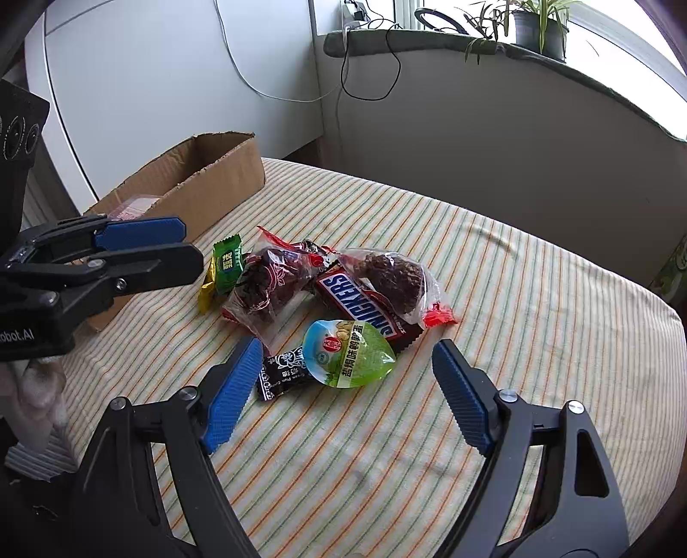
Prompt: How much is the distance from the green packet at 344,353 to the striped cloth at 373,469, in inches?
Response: Around 2.7 inches, point to point.

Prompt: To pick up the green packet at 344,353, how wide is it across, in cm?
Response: Looks like 5.1 centimeters.

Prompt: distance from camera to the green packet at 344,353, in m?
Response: About 0.136 meters.

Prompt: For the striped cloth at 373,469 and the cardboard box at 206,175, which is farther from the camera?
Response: It's the cardboard box.

